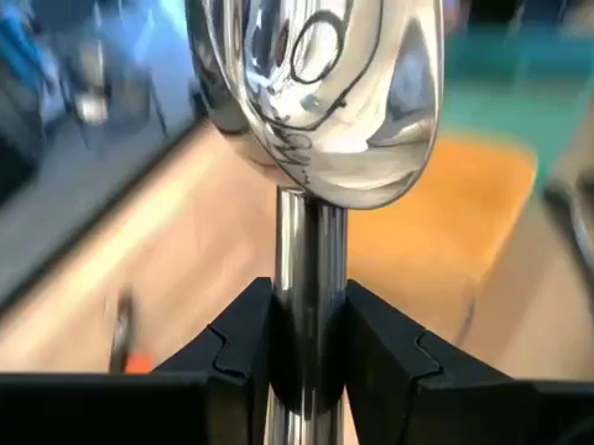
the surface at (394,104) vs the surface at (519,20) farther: surface at (519,20)
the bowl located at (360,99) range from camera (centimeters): 8.7
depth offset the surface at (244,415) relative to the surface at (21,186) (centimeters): -248.5
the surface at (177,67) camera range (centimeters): 285.3
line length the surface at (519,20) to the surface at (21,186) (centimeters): 295.6
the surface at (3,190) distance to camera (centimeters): 249.6
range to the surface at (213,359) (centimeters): 6.2
